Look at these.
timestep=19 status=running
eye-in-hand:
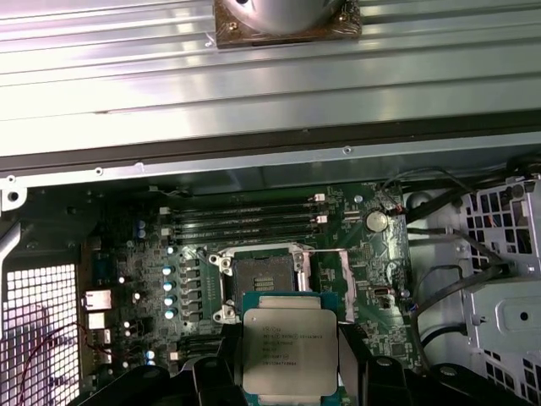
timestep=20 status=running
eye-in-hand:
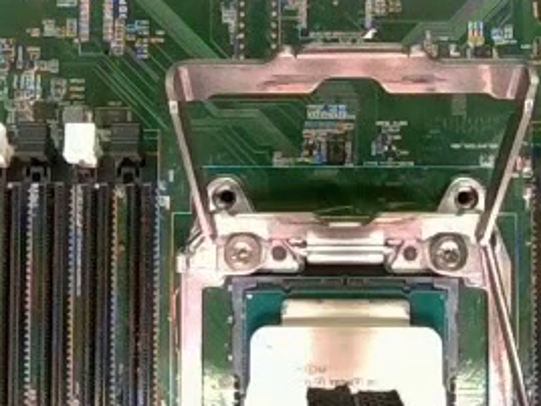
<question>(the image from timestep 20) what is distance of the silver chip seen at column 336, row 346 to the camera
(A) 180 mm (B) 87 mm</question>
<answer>A</answer>
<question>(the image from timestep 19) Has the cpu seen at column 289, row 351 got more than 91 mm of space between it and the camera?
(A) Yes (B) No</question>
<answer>A</answer>
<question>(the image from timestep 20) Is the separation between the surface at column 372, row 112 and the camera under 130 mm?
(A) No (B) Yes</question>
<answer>A</answer>
